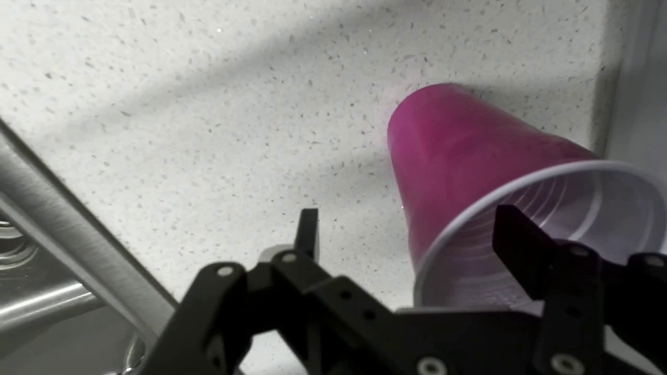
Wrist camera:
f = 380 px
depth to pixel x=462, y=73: 214 millimetres.
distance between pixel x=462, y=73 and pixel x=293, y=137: 103 millimetres.
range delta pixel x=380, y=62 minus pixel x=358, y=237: -69 millimetres.
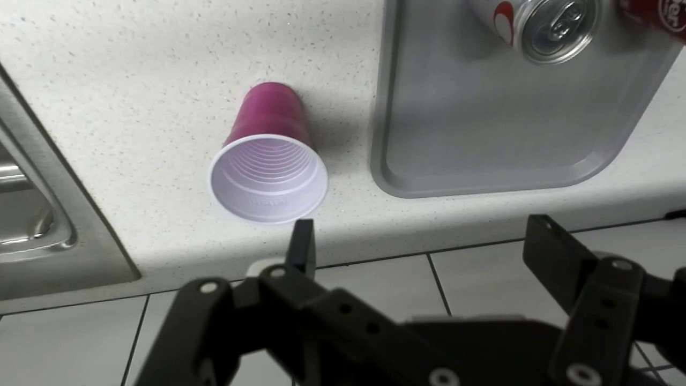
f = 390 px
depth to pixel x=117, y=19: 322 millimetres.
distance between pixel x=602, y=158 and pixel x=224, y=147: 452 millimetres.
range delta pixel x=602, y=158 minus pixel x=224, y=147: 208 millimetres.
